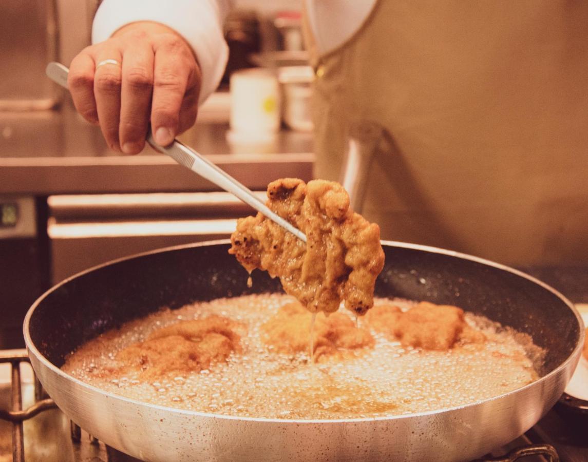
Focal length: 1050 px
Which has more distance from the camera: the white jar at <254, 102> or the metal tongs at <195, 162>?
the white jar
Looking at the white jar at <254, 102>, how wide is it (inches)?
~3.1 inches
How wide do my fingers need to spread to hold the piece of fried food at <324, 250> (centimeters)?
~9.8 centimeters
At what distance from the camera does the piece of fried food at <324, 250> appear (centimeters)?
~75.5 centimeters
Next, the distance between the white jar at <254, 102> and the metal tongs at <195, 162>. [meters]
~0.923 meters
